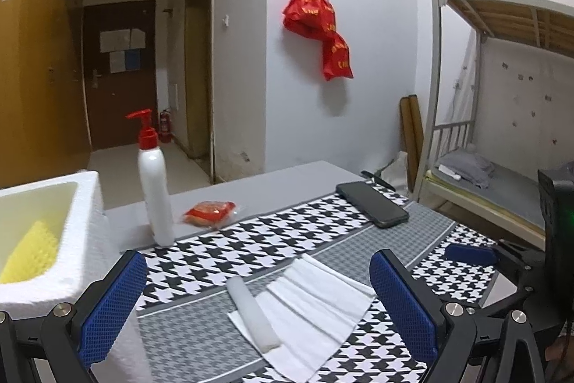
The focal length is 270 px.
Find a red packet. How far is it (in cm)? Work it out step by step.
Location: (210, 212)
Endpoints: (184, 213), (230, 215)
Apparent size = √((230 − 184)² + (215 − 213)²) = 46 px
Physical size ≈ 7.8 cm
Distance from the camera = focal length × physical size / apparent size = 270 × 7.8 / 46 = 45.8 cm
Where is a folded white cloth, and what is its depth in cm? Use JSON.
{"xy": [314, 315], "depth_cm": 26.2}
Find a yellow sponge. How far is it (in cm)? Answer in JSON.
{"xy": [32, 254], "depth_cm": 17.1}
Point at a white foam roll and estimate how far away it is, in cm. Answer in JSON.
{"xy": [252, 313], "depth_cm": 26.3}
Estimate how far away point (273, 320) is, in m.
0.26
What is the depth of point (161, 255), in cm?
36.3
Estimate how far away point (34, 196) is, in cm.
19.6
